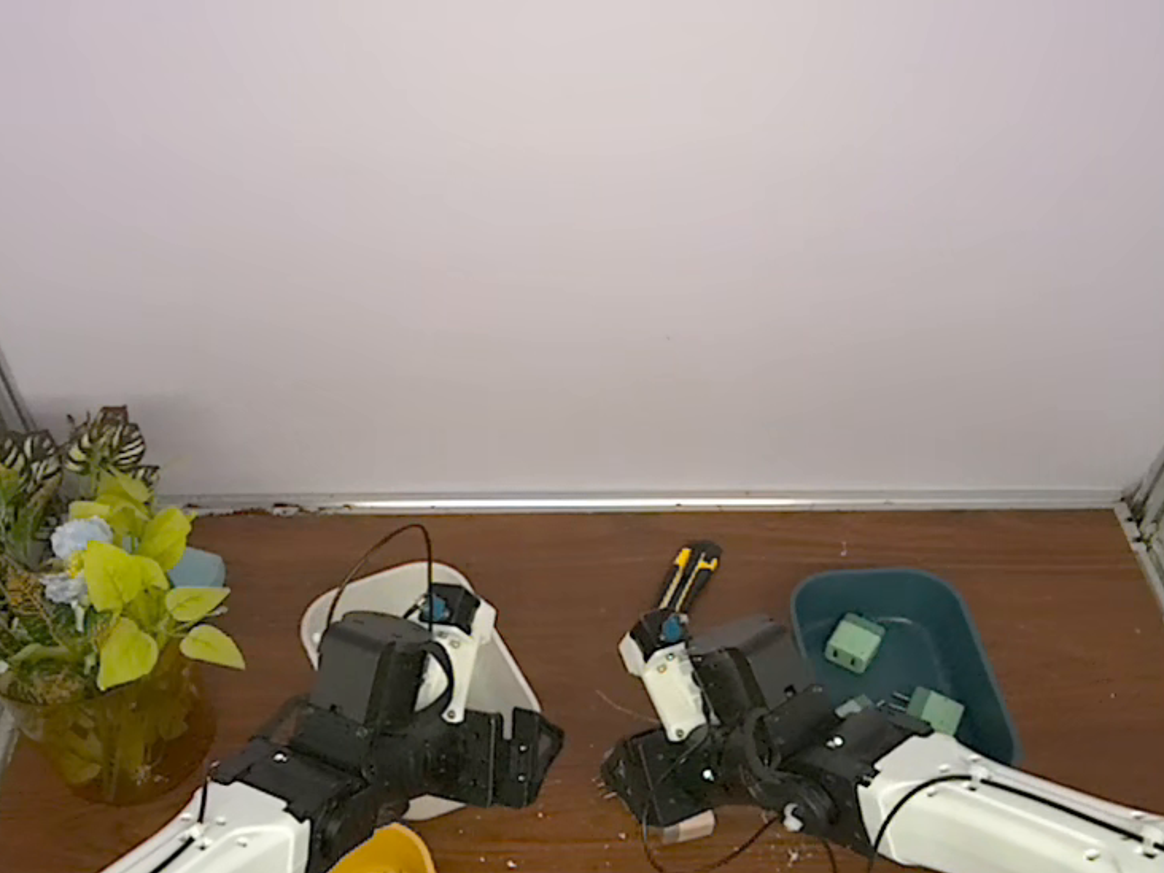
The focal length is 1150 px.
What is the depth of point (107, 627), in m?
0.816
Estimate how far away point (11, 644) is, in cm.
89.5
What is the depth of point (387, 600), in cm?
108.9
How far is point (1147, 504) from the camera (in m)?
1.237
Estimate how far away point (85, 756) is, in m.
1.012
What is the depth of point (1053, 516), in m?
1.238
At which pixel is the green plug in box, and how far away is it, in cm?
(856, 640), 108.7 cm
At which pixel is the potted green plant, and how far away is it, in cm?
(54, 573), 84.9 cm
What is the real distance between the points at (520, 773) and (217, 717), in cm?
40.5
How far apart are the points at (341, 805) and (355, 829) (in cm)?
2.5
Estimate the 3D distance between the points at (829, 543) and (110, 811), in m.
0.742
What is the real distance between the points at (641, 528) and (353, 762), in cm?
60.0
